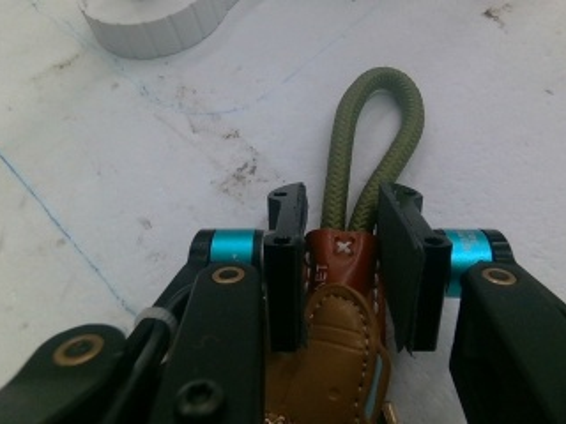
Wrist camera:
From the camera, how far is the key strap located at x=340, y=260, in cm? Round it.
9cm

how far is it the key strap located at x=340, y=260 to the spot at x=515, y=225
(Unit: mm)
58mm

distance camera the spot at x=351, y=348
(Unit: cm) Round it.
8cm

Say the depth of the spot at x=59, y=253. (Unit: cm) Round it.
12cm

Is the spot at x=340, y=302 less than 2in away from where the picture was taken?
no

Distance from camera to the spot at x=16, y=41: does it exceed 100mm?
yes

